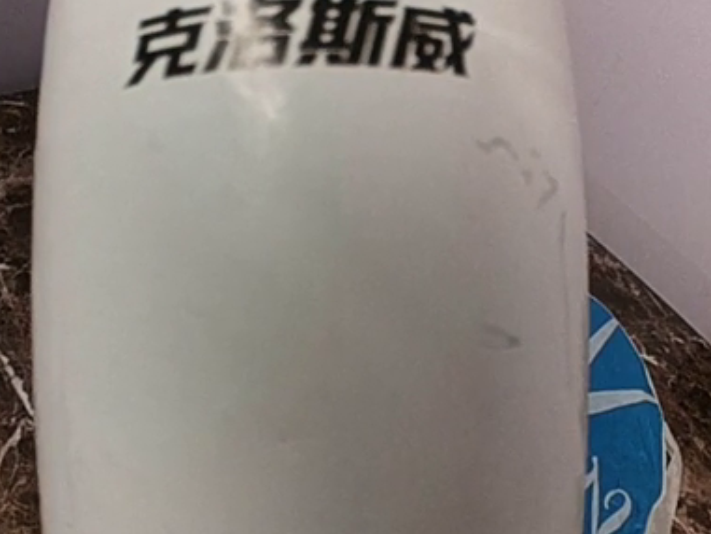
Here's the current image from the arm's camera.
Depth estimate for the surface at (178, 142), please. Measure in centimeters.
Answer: About 5.0 cm.
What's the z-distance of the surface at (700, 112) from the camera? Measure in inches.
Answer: Somewhere near 20.5 in.
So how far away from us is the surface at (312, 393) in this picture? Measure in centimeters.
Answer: Looks like 5.0 cm.
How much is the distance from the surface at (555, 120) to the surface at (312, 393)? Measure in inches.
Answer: That's roughly 1.4 in.
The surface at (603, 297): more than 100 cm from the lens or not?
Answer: no
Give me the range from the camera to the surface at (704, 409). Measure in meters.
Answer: It's 0.465 m away.
